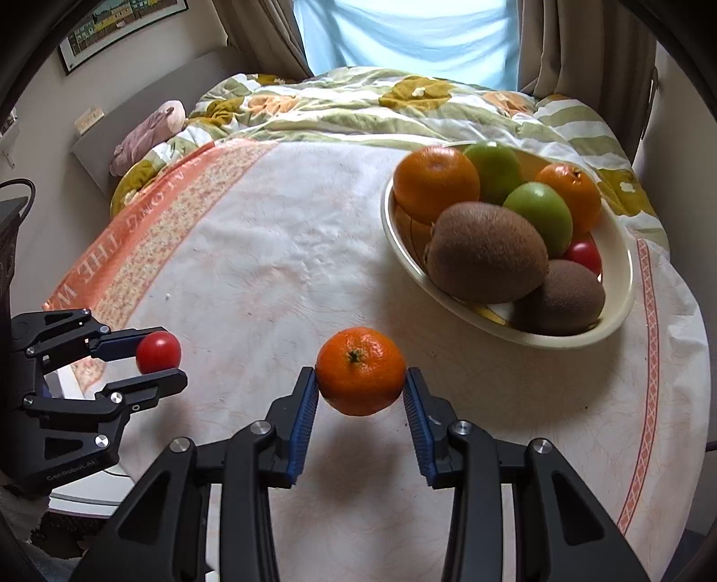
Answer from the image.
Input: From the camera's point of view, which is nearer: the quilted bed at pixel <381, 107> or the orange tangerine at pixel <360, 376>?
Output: orange tangerine
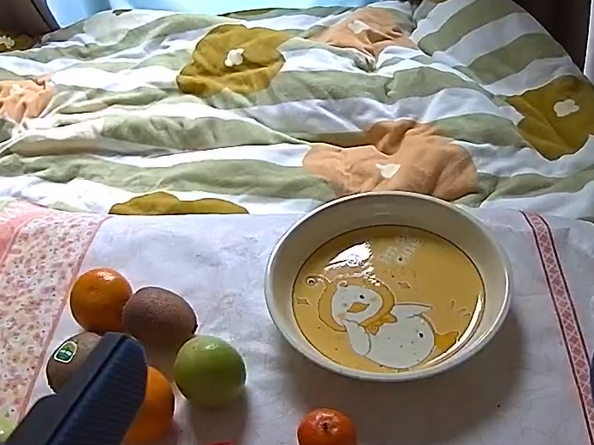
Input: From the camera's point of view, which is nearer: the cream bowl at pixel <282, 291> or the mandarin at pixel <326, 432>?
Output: mandarin
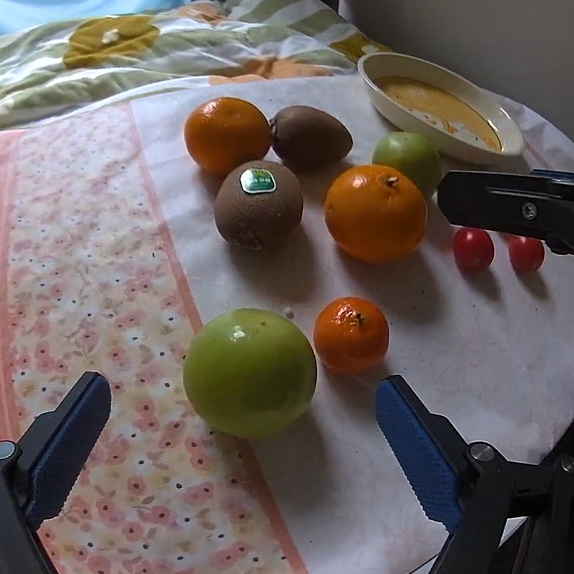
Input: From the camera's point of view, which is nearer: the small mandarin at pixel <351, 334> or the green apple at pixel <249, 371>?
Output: green apple
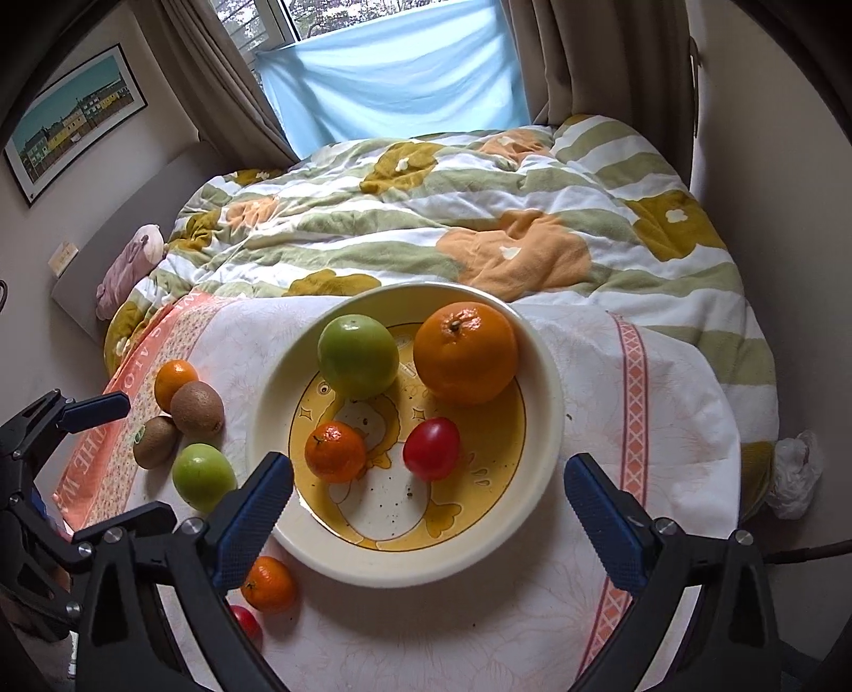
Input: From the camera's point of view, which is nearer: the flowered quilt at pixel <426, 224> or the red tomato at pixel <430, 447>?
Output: red tomato
